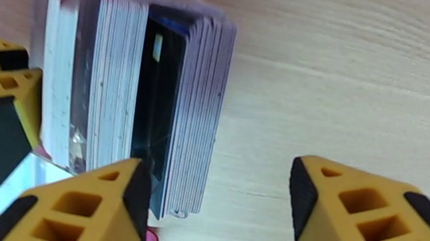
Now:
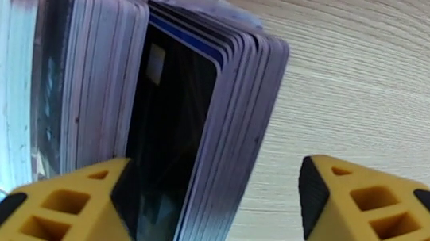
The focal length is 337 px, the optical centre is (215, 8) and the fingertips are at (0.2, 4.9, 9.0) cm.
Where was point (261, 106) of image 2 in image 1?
[219, 69]
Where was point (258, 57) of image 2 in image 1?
[214, 32]
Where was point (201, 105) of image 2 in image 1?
[180, 70]
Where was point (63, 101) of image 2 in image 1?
[92, 72]
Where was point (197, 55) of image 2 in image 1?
[176, 35]
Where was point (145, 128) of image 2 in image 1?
[152, 92]
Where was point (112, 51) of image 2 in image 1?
[124, 37]
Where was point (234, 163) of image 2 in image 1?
[204, 112]
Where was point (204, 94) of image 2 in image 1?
[181, 62]
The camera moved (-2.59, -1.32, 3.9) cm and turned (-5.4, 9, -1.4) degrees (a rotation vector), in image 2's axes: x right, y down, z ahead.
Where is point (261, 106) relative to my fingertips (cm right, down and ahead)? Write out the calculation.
In image 1: (219, 69)
Lens distortion: small
Corrected for the turn = (219, 69) rotated by (5.4, -9, 1.4) degrees = (165, 37)
Parallax in x = 165 - 261 = -96 px
Pixels from centre = 165 - 215 = -50 px
Depth = (focal length × move right - pixels from centre × move ahead) / parallax = (337 × (-2.59) - (-50) × 3.9) / (-96) = (-872.83 - (-195)) / (-96) = -677.83 / (-96) = 7.1 cm
Right of the camera ≈ 1.0 cm
Down from the camera ≈ 2.2 cm
Offset = (right, down, depth) - fingertips = (1.0, 2.2, 7.1) - (0.2, 4.9, 9.0) = (0.8, -2.7, -1.9) cm
Between the fingers? no
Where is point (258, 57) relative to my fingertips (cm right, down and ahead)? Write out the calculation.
In image 1: (214, 32)
Lens distortion: small
Corrected for the turn = (214, 32) rotated by (5.4, -9, 1.4) degrees = (160, 0)
Parallax in x = 160 - 258 = -98 px
Pixels from centre = 160 - 215 = -55 px
Depth = (focal length × move right - pixels from centre × move ahead) / parallax = (337 × (-2.59) - (-55) × 3.9) / (-98) = (-872.83 - (-214.5)) / (-98) = -658.33 / (-98) = 6.7 cm
Right of the camera = (x - centre x) × depth / focal length = (258 - 215) × 6.7 / 337 = 0.9 cm
Down from the camera = (y - centre y) × depth / focal length = (57 - 8) × 6.7 / 337 = 1.0 cm
Offset = (right, down, depth) - fingertips = (0.9, 1.0, 6.7) - (0.2, 4.9, 9.0) = (0.7, -3.9, -2.3) cm
Between the fingers? no
